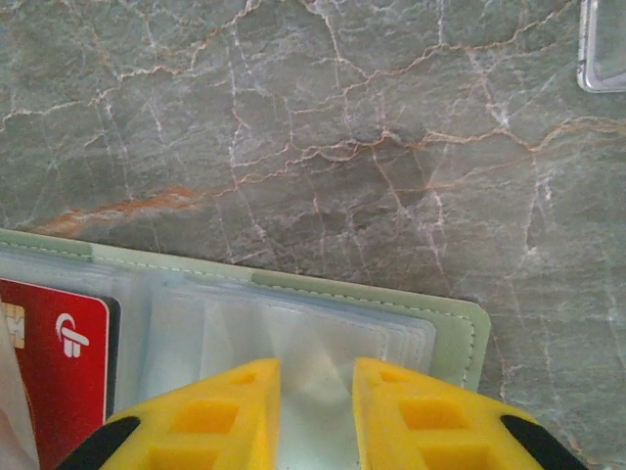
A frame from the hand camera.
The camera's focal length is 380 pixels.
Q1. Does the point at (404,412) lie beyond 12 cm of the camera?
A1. no

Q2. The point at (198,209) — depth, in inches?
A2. Maybe 3.8 in.

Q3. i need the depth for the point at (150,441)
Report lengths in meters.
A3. Roughly 0.058 m from the viewpoint.

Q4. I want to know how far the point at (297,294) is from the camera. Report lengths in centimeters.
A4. Its depth is about 9.7 cm.

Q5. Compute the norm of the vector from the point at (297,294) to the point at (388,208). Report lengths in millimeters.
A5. Close to 31 mm.

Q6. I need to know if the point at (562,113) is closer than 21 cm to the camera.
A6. yes

